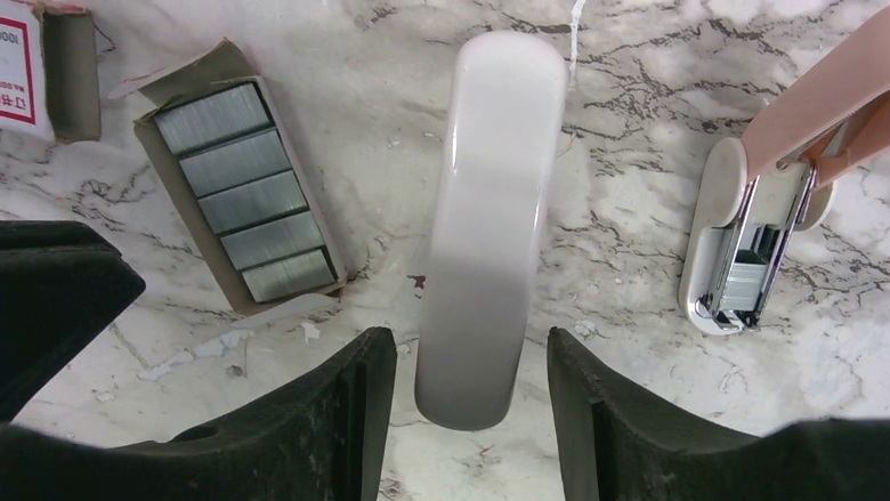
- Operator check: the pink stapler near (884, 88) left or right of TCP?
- right
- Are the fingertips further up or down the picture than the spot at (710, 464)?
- up
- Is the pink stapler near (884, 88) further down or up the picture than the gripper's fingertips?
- up
